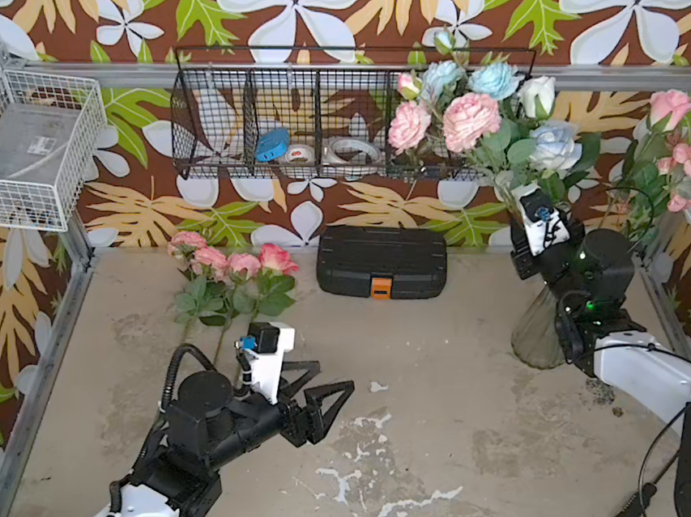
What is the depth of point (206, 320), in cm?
111.7
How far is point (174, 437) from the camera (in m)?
0.620
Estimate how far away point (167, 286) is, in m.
1.160
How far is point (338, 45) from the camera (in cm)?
93.2
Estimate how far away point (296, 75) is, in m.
0.932
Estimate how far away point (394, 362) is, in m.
1.065
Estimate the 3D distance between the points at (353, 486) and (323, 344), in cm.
27.6
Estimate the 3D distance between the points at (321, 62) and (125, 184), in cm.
45.7
